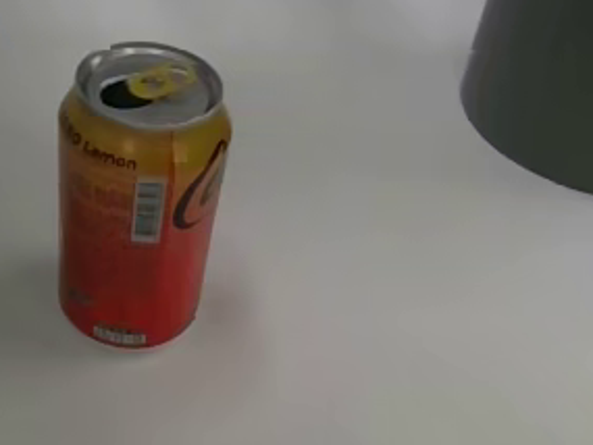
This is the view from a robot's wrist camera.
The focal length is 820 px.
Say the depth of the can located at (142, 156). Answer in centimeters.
28.9
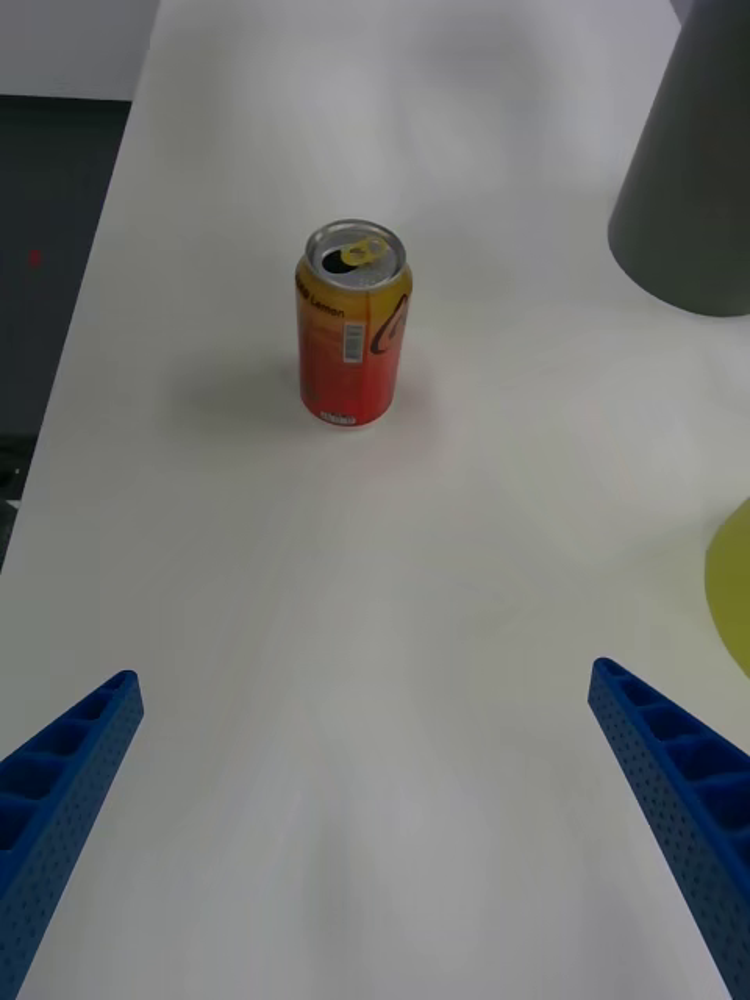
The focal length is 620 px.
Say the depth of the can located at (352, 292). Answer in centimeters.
31.8
